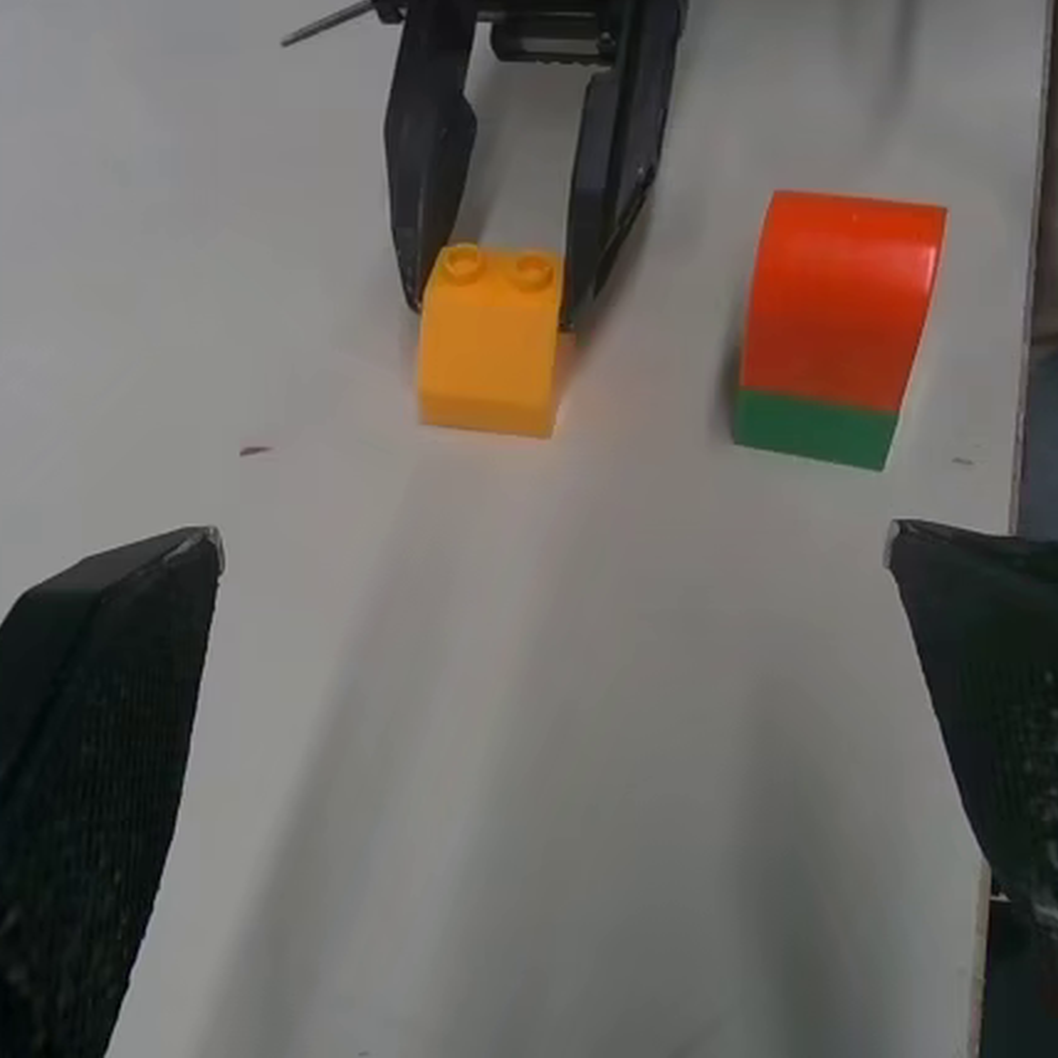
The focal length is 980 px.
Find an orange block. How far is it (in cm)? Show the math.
Position in the image: (490, 302)
Opposite edges: (484, 428), (495, 250)
Apparent size = sqrt((495 - 484)**2 + (428 - 250)**2) = 178 px
Actual size ~ 4.0 cm
Distance = focal length * actual size / apparent size = 980 * 4.0 / 178 = 22.0 cm
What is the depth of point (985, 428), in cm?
20.7
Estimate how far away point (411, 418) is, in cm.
23.5
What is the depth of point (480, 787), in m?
0.180
